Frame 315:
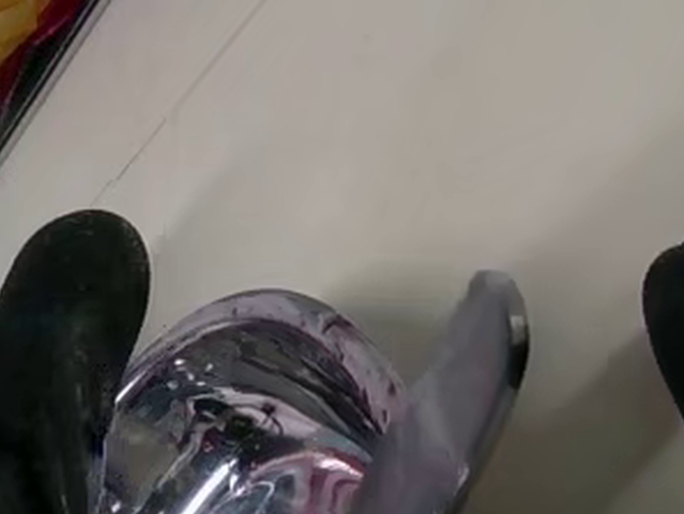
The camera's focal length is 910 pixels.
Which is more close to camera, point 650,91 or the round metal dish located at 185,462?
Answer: point 650,91
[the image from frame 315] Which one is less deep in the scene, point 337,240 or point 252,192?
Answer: point 337,240
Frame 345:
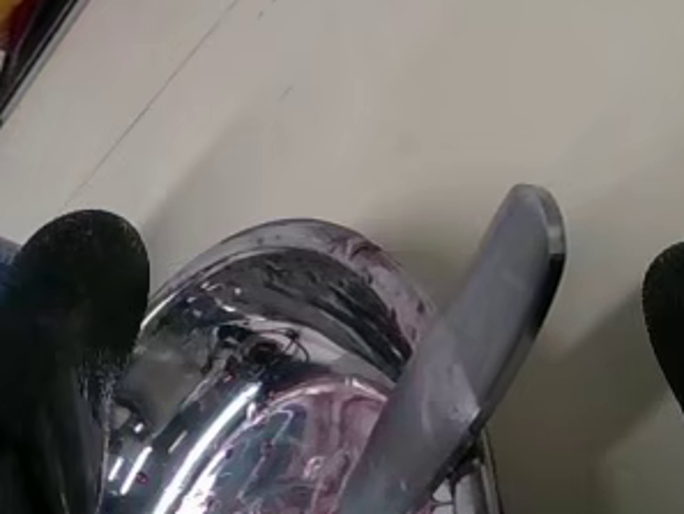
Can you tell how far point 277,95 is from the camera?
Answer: approximately 23.3 cm
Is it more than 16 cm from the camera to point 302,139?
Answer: yes
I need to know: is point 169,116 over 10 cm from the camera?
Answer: yes
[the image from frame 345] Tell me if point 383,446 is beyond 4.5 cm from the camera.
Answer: yes
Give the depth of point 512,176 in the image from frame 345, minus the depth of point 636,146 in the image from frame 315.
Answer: 2.0 cm
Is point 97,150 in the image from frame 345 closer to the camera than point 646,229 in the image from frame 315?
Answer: no
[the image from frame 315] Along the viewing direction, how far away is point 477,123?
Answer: approximately 16.1 cm
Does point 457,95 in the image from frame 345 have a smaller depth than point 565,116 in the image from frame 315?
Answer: no
